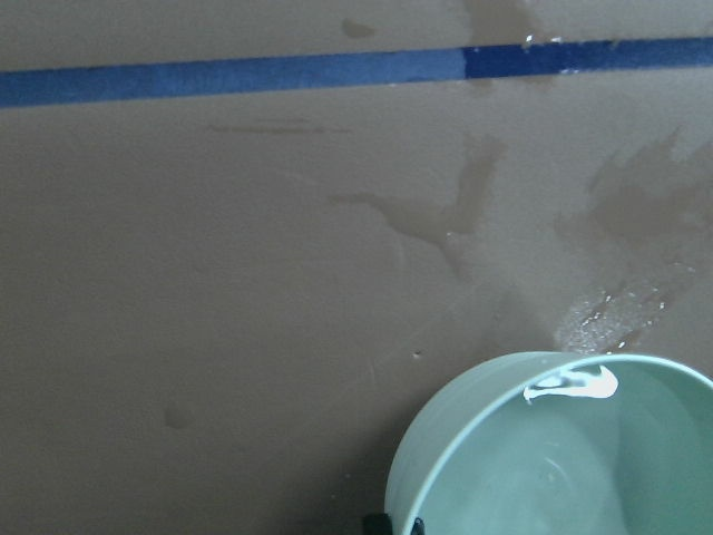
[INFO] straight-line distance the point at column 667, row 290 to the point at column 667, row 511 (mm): 80
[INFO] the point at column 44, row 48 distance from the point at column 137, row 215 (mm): 51
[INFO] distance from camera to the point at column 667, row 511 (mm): 186
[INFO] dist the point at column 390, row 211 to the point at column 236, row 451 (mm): 94
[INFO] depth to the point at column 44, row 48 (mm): 142
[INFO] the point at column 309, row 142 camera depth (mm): 160
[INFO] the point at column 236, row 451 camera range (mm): 171
